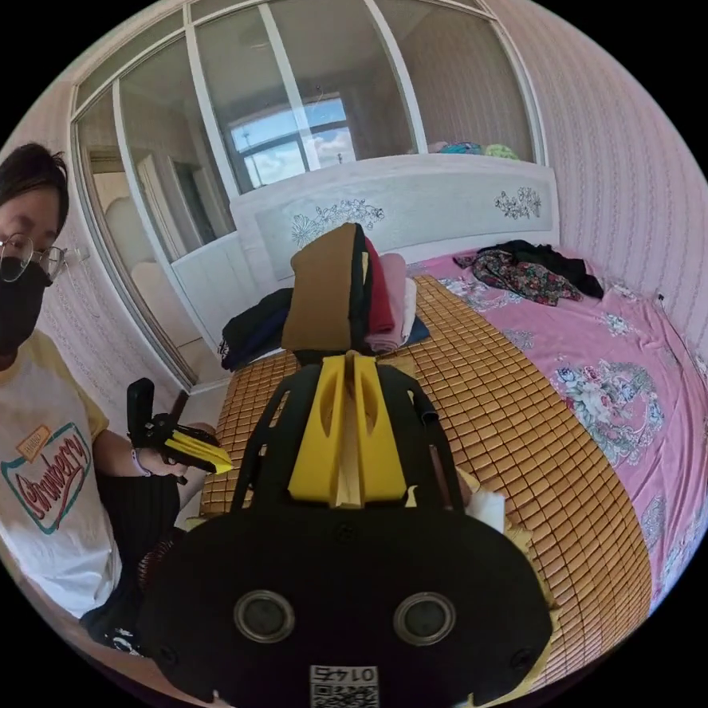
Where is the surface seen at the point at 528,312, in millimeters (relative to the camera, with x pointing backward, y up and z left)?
(-583, 135, -557)

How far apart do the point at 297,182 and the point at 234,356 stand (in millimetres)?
743

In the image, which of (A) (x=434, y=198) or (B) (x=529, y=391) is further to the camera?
(A) (x=434, y=198)

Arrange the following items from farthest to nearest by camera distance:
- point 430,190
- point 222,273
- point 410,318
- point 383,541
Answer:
point 222,273 → point 430,190 → point 410,318 → point 383,541

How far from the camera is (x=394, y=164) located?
2.469 feet

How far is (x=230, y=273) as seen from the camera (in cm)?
102.8

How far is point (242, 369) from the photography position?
663 mm

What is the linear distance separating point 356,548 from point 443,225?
114.1 cm

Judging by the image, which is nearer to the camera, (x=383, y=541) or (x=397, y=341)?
(x=383, y=541)

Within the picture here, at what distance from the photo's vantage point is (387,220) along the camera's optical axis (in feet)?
2.85

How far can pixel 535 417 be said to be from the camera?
349 mm

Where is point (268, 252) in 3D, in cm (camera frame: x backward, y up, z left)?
(-89.0, 45.1, 37.7)

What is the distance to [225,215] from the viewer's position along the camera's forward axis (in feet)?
2.85

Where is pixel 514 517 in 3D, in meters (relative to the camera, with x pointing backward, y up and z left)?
(-0.236, -0.250, -0.251)

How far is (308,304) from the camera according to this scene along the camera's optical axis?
533 mm

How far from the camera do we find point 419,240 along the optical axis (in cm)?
91.9

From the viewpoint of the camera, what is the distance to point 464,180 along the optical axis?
79.0cm

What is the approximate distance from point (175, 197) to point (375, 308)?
1.20 m

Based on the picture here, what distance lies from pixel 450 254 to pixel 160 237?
4.971 feet

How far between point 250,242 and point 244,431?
80.3 cm

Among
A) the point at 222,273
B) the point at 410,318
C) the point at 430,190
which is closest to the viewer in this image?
the point at 410,318

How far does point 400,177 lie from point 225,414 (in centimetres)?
110.5

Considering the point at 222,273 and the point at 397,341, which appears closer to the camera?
the point at 397,341
